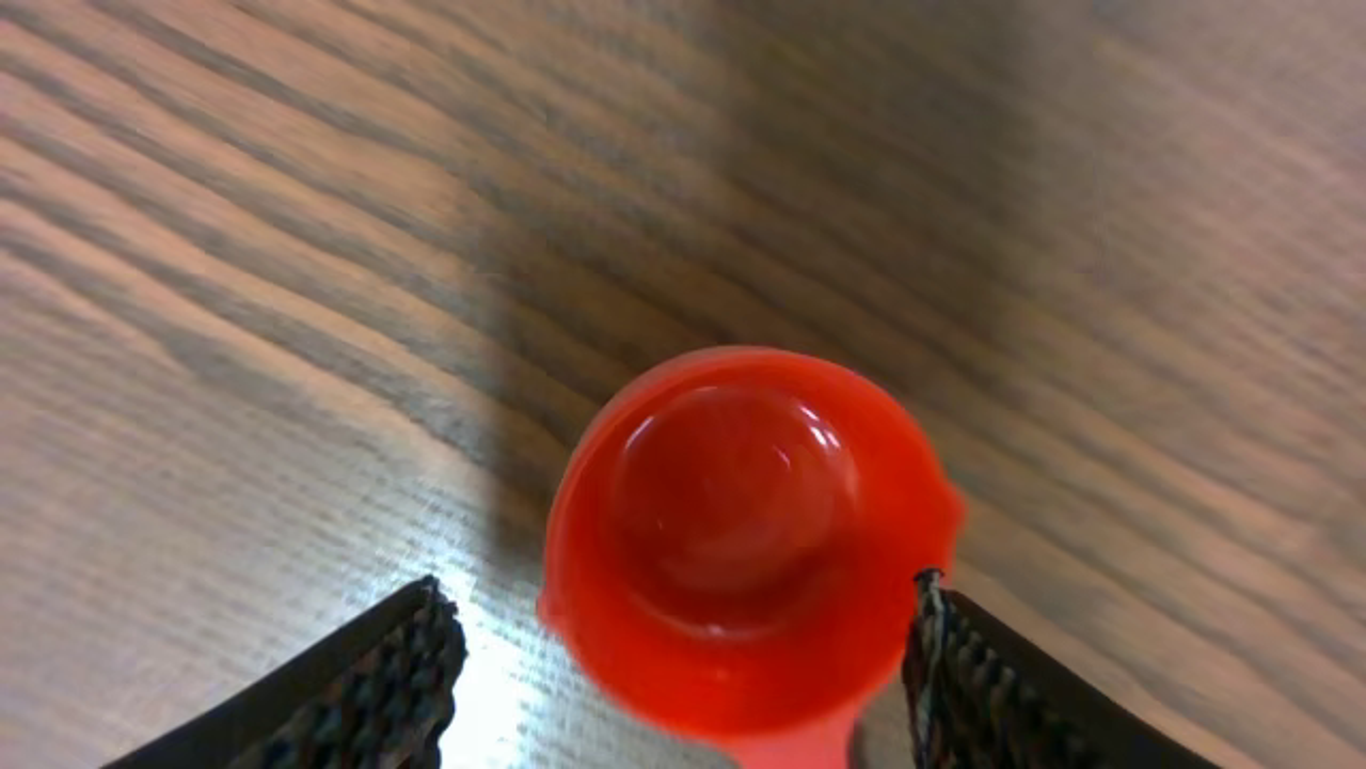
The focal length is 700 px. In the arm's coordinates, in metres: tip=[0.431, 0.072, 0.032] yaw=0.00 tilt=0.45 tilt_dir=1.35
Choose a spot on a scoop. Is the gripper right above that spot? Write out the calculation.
Scoop: at (756, 513)
Spot straight below the gripper: (663, 560)
Error right in the image ≈ 0.018 m
Error up in the image ≈ 0.009 m
Image right, in the arm's axes = (cos(yaw), sin(yaw)) = (cos(0.00), sin(0.00)) = (1.000, 0.000)
Image up, in the arm's axes = (-sin(yaw), cos(yaw)) = (0.000, 1.000)
Move = error right × image right + error up × image up = 0.018 × (1.000, 0.000) + 0.009 × (0.000, 1.000) = (0.018, 0.009) m
Goal = tip + move = (0.431, 0.072) + (0.018, 0.009) = (0.449, 0.081) m
Length of the move = √(0.018² + 0.009²) = 0.02012 m
Lined up (within 0.02 m)? 0.02012 ≥ 0.02, so no
